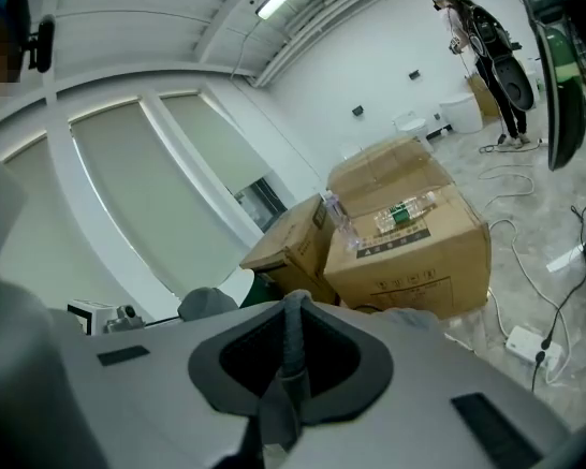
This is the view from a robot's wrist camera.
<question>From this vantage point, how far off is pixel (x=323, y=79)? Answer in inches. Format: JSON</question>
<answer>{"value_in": 79.0}</answer>
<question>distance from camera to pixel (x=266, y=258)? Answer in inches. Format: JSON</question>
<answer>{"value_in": 34.9}</answer>
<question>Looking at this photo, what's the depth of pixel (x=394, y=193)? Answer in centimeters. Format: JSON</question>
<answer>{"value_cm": 61.9}</answer>
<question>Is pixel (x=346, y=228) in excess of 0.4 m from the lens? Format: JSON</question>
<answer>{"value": true}</answer>
